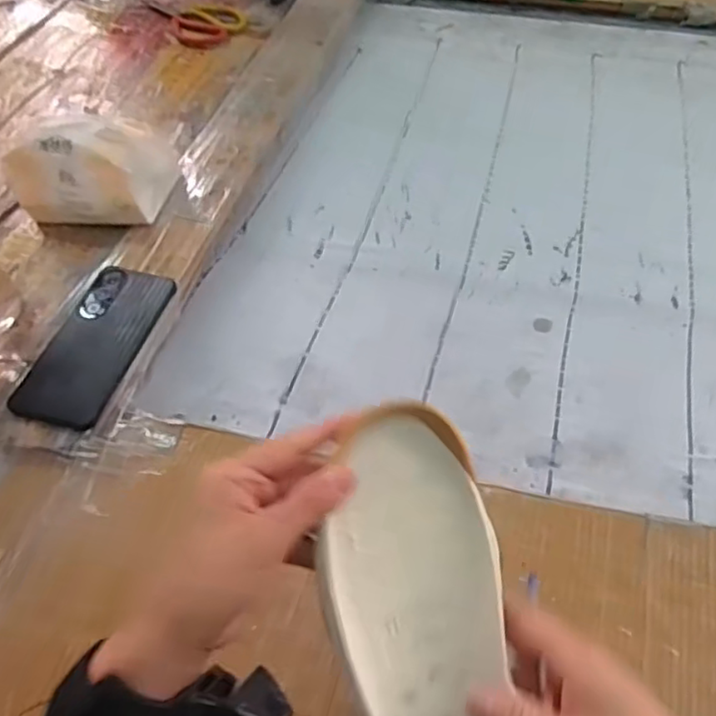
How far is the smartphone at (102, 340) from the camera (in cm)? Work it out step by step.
Edge pixels: (145, 273), (44, 424)
Actual span across the line of sight ≈ 17.0 cm
Span in the image = √((145 - 44)² + (424 - 273)²) = 182 px
Focal length ≈ 630 px
Distance = focal length × actual span / span in the image = 630 × 17.0 / 182 = 58.8 cm
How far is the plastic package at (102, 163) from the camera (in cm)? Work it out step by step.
Edge pixels: (2, 168), (180, 172)
Actual span across the line of sight ≈ 19.0 cm
Span in the image = √((180 - 2)² + (172 - 168)²) = 178 px
Distance = focal length × actual span / span in the image = 630 × 19.0 / 178 = 67.2 cm
